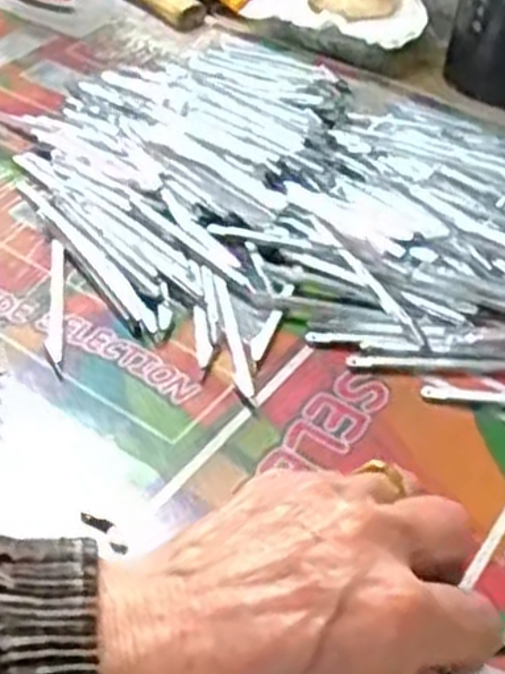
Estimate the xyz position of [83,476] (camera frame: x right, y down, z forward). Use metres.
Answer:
(-0.064, 0.052, 0.364)

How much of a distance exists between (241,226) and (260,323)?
6.4 cm

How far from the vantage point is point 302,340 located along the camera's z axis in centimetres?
43.8

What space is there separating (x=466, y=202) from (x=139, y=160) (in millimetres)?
168

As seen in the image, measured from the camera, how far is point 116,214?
482mm

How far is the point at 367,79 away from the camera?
25.02 inches

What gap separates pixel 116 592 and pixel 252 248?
24.2cm

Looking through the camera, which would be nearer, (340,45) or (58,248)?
(58,248)

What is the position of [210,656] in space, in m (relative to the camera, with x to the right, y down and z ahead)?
(-0.011, 0.080, 0.252)

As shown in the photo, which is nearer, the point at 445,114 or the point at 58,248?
the point at 58,248

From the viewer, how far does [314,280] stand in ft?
1.53

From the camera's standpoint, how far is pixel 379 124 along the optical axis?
0.55 meters

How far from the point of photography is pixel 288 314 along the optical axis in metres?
0.45

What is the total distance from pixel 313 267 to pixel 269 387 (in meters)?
0.08

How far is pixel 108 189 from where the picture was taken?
0.49 meters

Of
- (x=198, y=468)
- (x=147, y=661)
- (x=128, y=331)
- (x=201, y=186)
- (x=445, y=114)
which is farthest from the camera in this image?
(x=445, y=114)

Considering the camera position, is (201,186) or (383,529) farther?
(201,186)

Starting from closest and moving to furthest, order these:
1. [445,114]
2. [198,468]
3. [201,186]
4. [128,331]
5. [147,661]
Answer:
[147,661] < [198,468] < [128,331] < [201,186] < [445,114]

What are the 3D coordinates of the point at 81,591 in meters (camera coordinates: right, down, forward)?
(-0.045, 0.066, 0.254)

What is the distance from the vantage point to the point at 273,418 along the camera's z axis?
402 millimetres

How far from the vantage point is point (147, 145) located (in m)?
0.51

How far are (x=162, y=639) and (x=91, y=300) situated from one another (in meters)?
0.22
